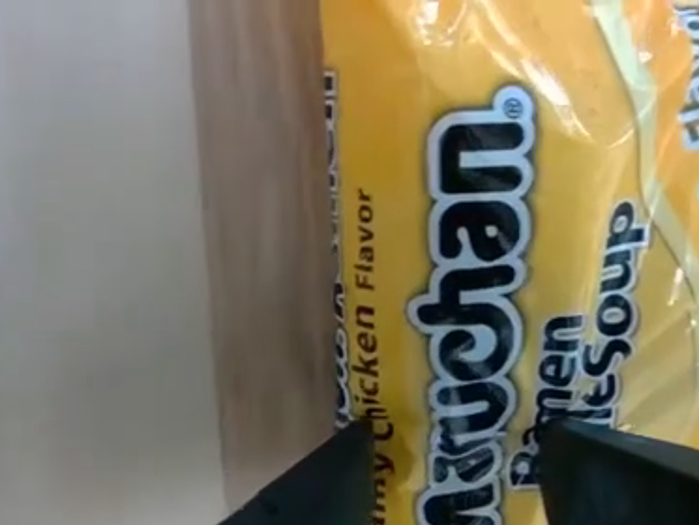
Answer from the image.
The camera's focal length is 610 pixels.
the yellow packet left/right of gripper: right
